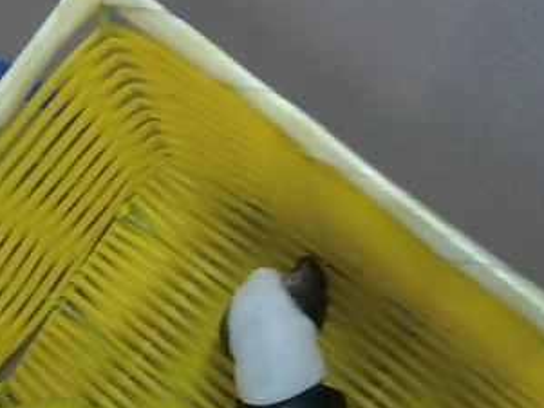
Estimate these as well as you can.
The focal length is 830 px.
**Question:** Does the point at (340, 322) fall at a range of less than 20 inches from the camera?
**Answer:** Yes.

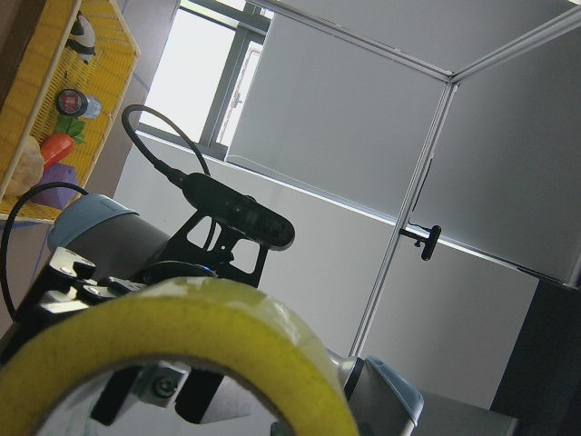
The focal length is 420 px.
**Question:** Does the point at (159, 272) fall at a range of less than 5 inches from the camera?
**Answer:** No.

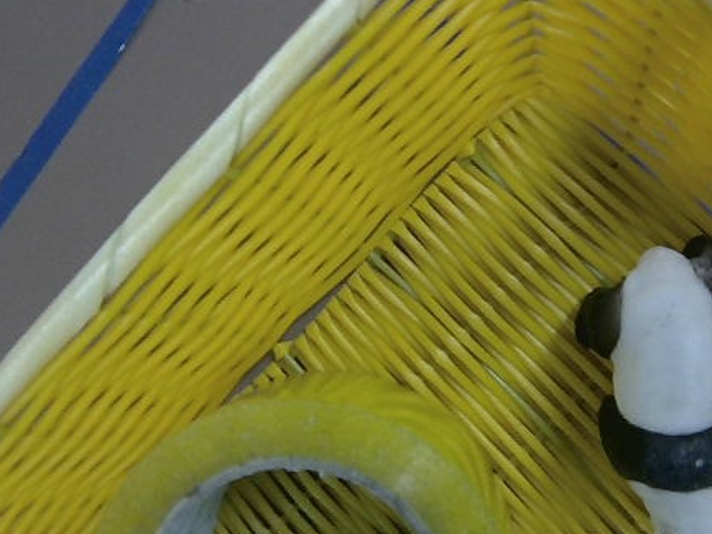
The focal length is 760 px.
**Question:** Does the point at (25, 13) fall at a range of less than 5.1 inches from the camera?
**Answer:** No.

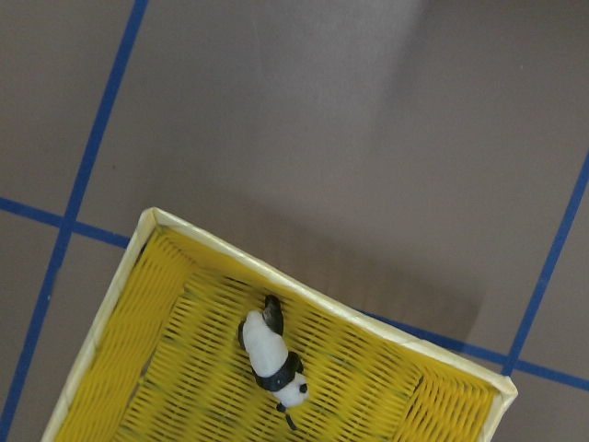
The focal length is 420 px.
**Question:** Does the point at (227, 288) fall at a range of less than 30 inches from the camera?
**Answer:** Yes.

